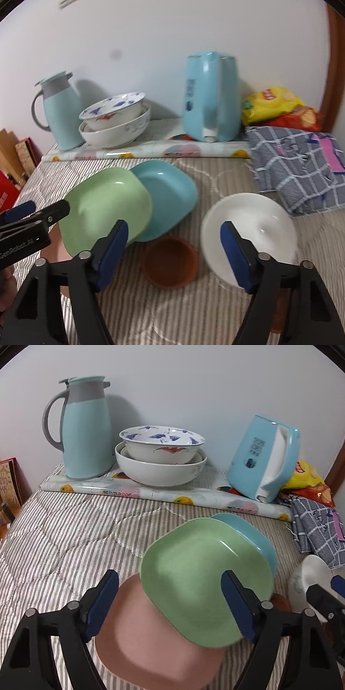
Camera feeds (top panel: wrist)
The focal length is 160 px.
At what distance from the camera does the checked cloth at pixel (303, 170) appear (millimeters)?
The camera is 238 millimeters from the checked cloth at pixel (303, 170).
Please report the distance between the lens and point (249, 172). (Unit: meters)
Roughly 0.301 meters.
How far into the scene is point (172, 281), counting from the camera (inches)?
Point (172, 281) sits about 6.5 inches away.
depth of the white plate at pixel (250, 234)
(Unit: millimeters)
Maybe 195 millimeters.
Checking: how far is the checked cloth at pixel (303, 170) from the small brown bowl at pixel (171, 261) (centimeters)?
That's roughly 28.5 centimeters.
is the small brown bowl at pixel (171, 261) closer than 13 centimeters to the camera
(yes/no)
no
